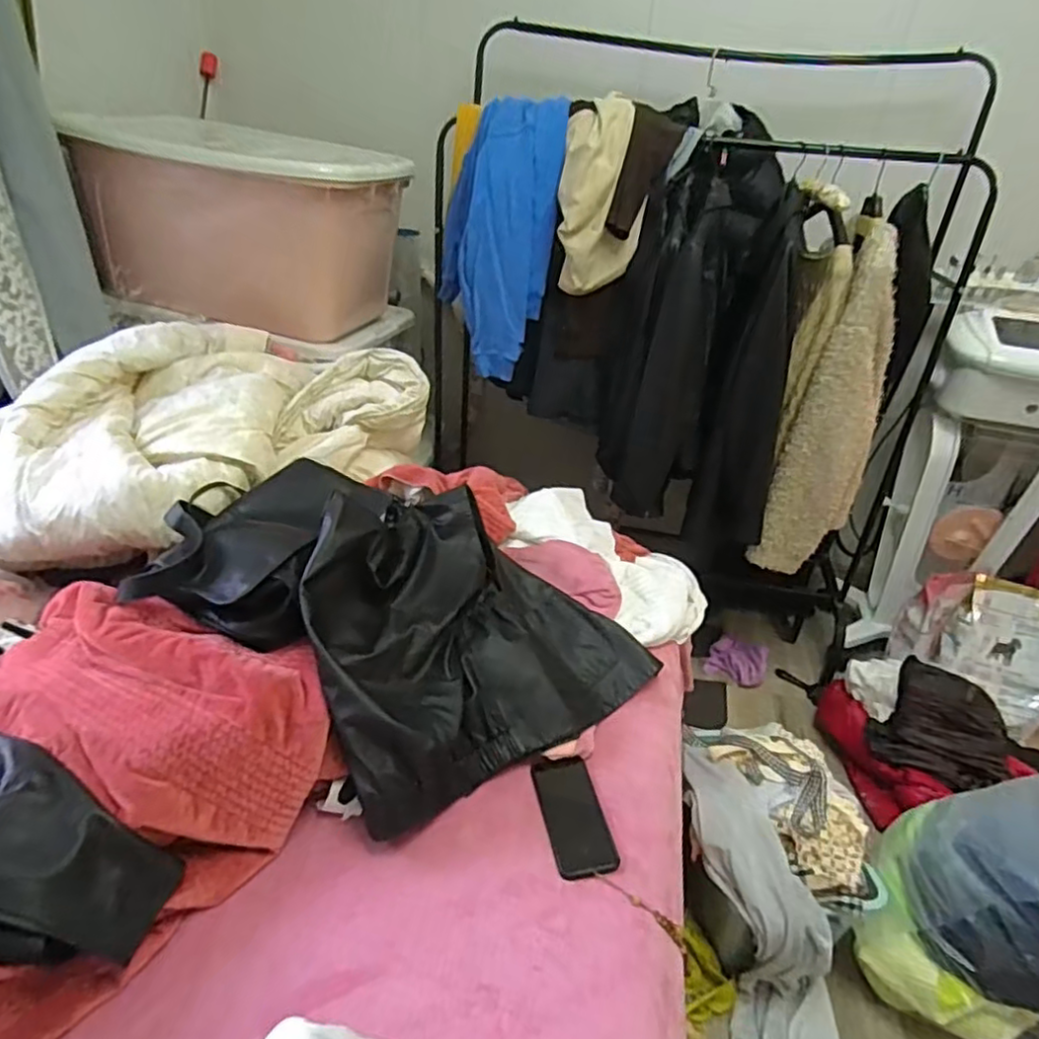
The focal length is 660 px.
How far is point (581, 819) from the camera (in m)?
0.858
